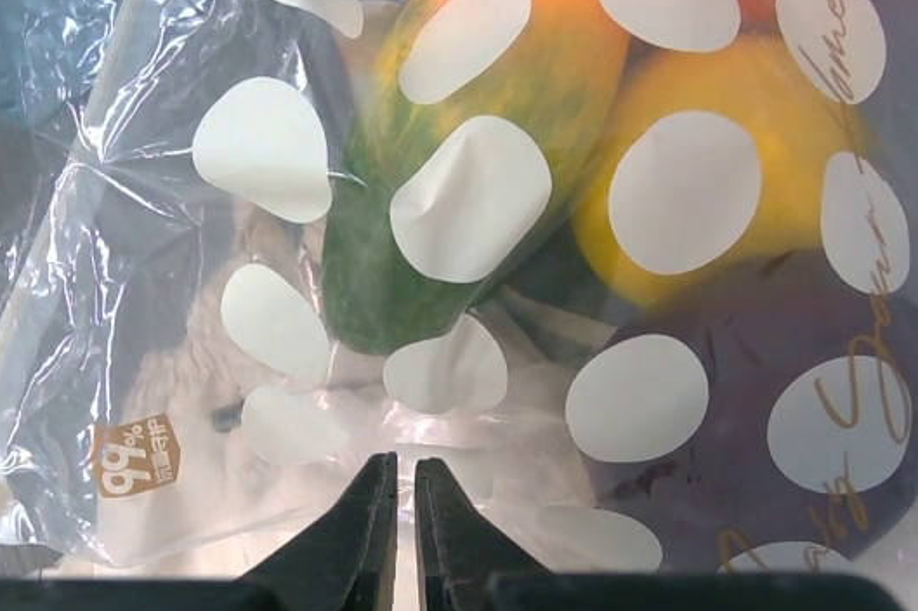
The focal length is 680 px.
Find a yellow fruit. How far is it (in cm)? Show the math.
Position in the image: (748, 82)
Edge pixels: (675, 53), (747, 258)
Apparent size = √((747 - 675)² + (258 - 53)²) = 217 px
True size ≈ 4.1 cm
Distance = focal length × true size / apparent size = 680 × 4.1 / 217 = 12.8 cm
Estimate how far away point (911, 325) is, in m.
0.144
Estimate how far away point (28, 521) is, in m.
0.178
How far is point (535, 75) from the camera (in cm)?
12.5
